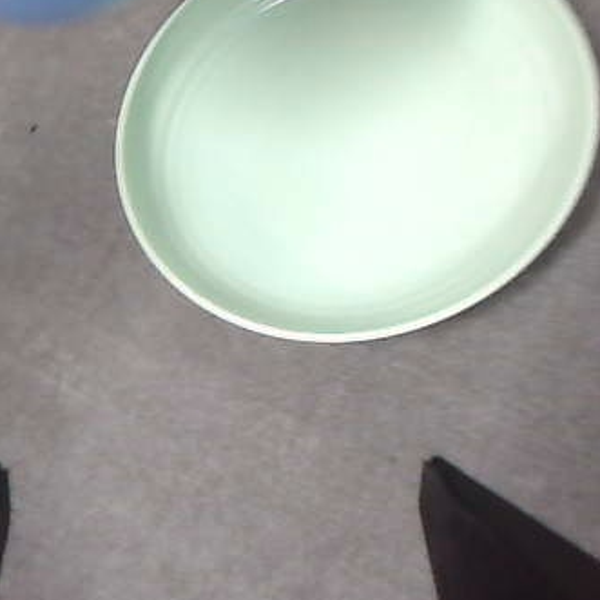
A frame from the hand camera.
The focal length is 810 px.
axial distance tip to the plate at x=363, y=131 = 26cm
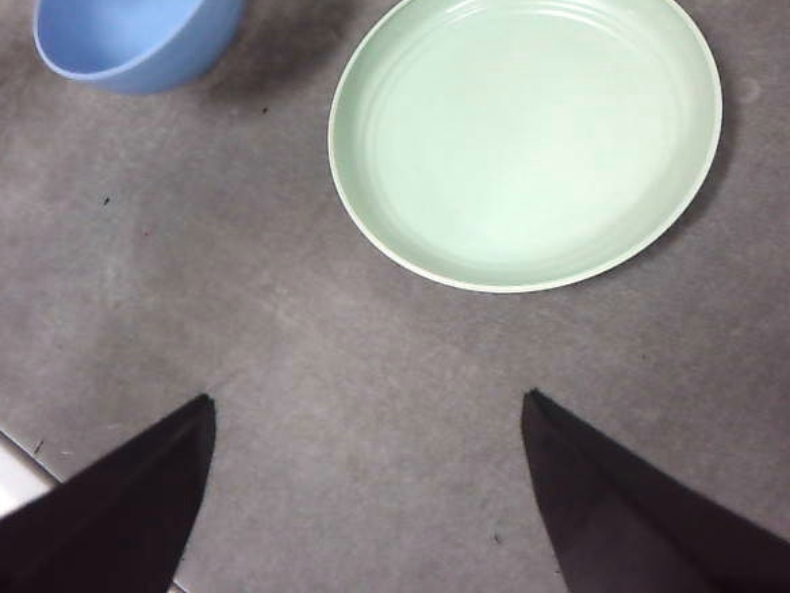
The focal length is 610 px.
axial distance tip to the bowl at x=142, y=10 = 36cm
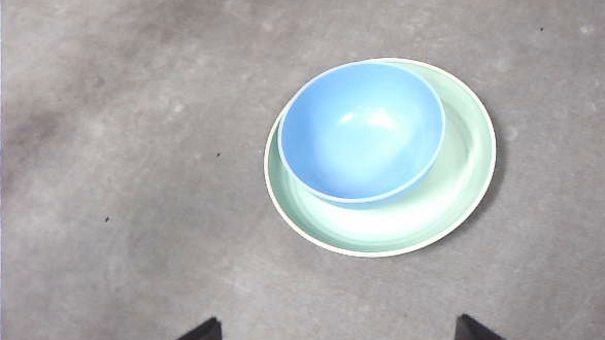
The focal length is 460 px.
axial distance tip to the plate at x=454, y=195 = 27cm
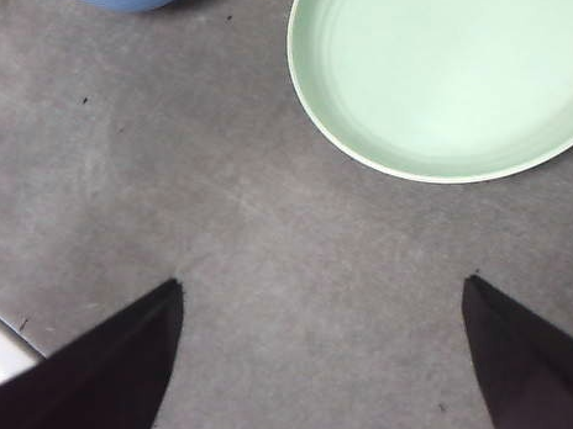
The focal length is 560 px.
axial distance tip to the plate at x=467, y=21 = 25cm
